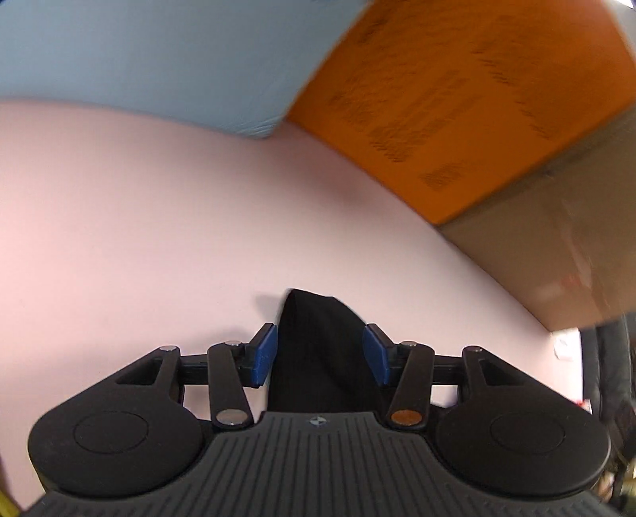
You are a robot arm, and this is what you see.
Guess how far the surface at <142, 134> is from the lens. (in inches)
6.2 in

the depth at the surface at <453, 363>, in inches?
3.6 in

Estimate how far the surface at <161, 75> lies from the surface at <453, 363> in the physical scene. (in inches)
8.4 in

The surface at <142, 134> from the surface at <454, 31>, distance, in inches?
8.3 in

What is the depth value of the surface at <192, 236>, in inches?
6.2 in

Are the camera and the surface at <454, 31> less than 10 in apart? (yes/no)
yes

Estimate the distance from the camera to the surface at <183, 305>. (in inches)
5.7 in

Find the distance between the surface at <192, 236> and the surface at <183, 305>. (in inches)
1.6 in

